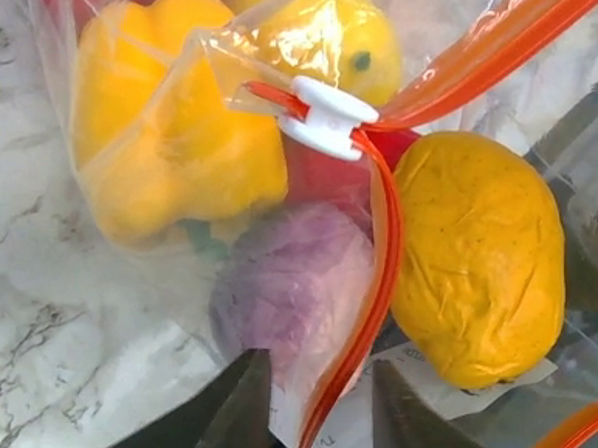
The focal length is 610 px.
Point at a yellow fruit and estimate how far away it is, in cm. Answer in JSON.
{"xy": [481, 286], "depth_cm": 19.0}
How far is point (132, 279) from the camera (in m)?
0.302
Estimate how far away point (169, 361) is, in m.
0.316
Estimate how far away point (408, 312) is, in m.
0.198
